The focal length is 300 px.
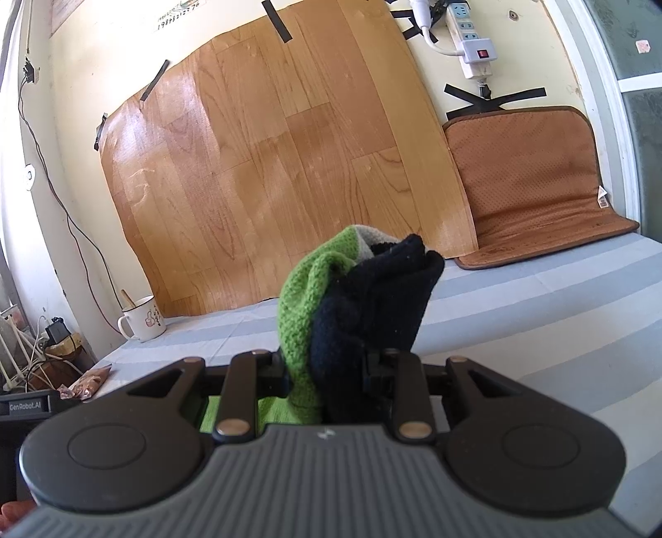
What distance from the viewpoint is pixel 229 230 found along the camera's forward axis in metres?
0.636

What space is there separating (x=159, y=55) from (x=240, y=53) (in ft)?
0.745

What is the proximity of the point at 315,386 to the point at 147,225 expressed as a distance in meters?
0.716

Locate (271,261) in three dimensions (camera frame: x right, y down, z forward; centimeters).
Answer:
(-10.8, -0.9, 63.8)

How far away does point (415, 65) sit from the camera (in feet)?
1.499

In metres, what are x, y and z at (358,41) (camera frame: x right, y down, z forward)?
(0.064, -0.415, 0.462)

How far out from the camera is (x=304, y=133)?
0.542 metres

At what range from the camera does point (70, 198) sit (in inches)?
26.72

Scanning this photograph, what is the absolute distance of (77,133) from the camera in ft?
2.027

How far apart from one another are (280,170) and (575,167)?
0.597m

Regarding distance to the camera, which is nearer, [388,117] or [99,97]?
[388,117]

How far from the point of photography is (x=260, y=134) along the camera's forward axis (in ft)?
1.810

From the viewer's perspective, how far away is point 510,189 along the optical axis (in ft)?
1.575

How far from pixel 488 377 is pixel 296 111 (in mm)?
564

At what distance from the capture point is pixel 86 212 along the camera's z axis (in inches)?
27.34

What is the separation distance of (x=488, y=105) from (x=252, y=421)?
0.606 meters

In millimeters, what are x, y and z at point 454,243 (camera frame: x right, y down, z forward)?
(234, -39, 518)

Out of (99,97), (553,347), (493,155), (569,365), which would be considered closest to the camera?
(569,365)

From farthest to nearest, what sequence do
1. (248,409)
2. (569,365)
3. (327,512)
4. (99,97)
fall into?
(99,97) → (569,365) → (248,409) → (327,512)

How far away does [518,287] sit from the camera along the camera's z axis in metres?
0.337

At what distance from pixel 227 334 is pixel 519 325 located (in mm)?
456

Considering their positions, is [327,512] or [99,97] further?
[99,97]

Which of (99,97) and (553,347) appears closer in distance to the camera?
(553,347)
